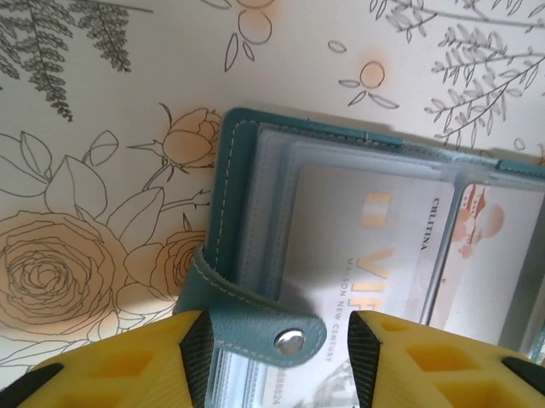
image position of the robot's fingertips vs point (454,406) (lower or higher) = Higher
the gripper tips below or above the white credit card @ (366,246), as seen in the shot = Below
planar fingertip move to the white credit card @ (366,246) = Right by 2.7cm / up by 1.4cm
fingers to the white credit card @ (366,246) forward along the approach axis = 2.0cm
